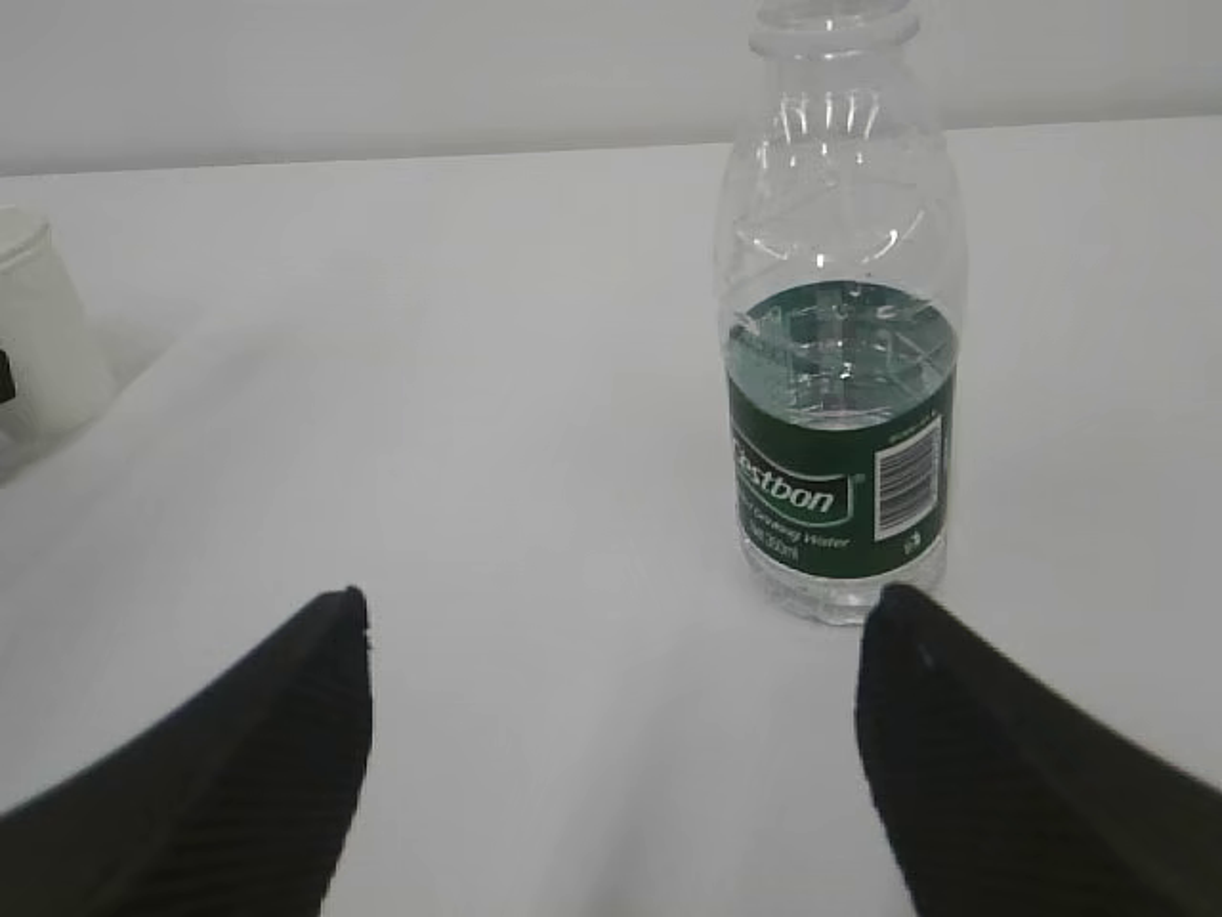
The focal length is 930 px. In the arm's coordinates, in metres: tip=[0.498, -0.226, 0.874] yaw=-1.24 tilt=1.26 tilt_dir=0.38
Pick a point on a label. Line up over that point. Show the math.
Label: pixel (837, 480)
Where the gripper would land: below the picture
Offset right in the picture ≈ 0.050 m
Offset up in the picture ≈ 0.089 m
Picture right, in the arm's axes = (cos(yaw), sin(yaw)) = (cos(-1.24), sin(-1.24)) = (0.325, -0.946)
Picture up, in the arm's axes = (-sin(yaw), cos(yaw)) = (0.946, 0.325)
Move = offset right × picture right + offset up × picture up = 0.050 × (0.325, -0.946) + 0.089 × (0.946, 0.325) = (0.100, -0.018) m
New position = tip + move = (0.498, -0.226) + (0.100, -0.018) = (0.598, -0.244) m
Length of the move = √(0.100² + (-0.018)²) = 0.102 m
Already lined up (within 0.02 m)? 0.102 ≥ 0.02, so no
